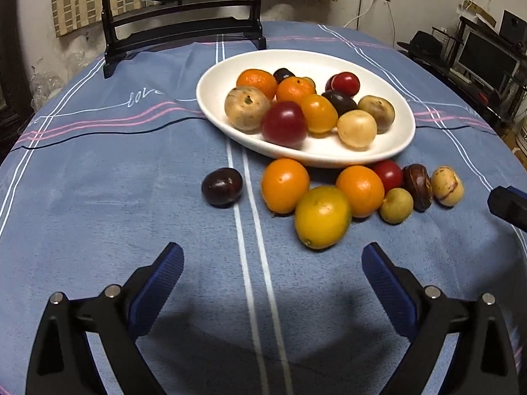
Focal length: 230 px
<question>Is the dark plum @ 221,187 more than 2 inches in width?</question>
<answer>No</answer>
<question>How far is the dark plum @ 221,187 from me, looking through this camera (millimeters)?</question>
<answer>157 millimeters</answer>
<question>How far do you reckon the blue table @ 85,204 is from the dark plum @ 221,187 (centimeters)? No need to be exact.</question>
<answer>13 centimeters</answer>
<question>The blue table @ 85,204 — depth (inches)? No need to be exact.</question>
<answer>6 inches</answer>
